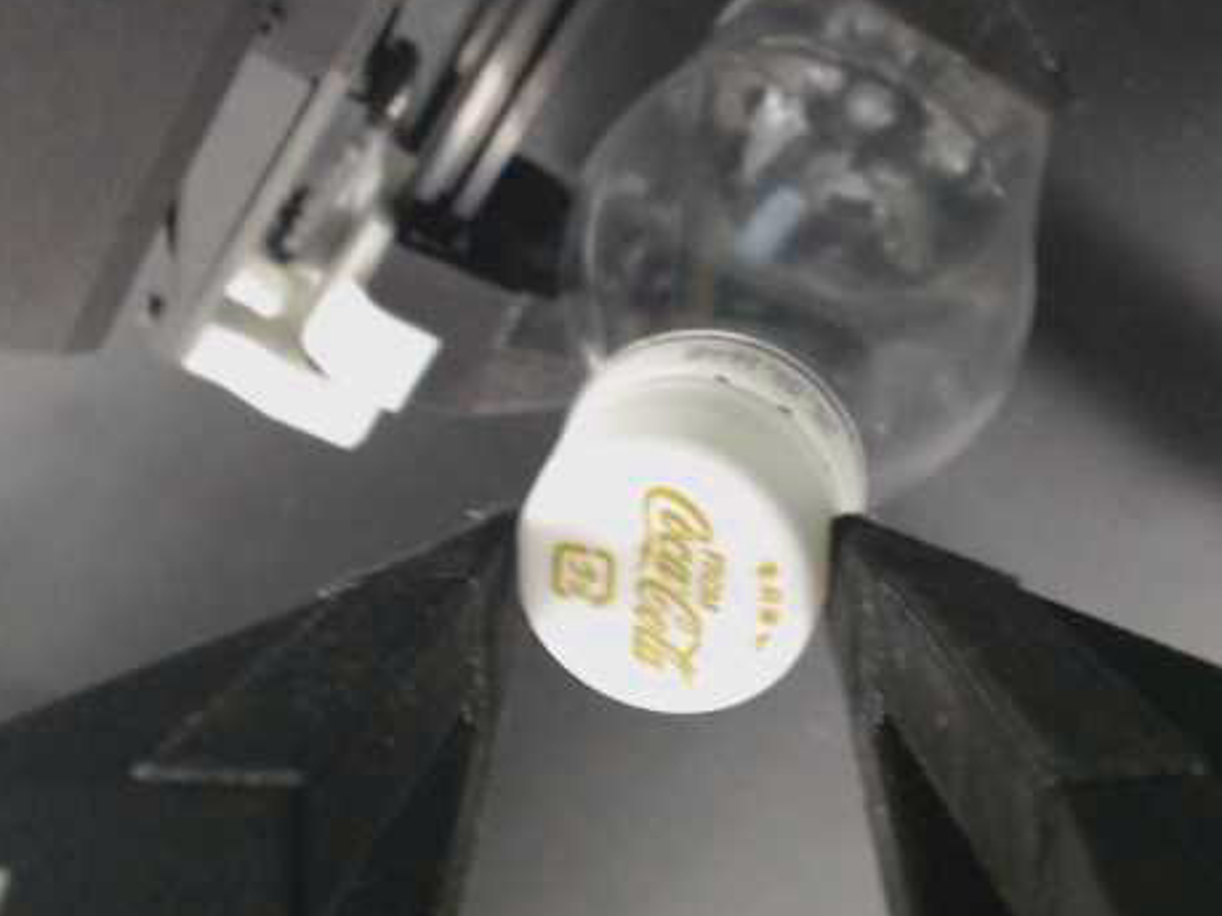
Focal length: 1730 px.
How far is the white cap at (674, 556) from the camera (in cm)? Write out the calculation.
Physical size ≈ 3.7 cm
Edge pixels: (606, 694), (776, 353)
Size in pixels = √((776 - 606)² + (694 - 353)²) = 381 px
Depth = focal length × physical size / size in pixels = 1730 × 3.7 / 381 = 16.8 cm
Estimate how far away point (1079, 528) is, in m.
0.367
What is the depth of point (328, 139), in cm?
25.3
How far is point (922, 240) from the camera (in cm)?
21.6
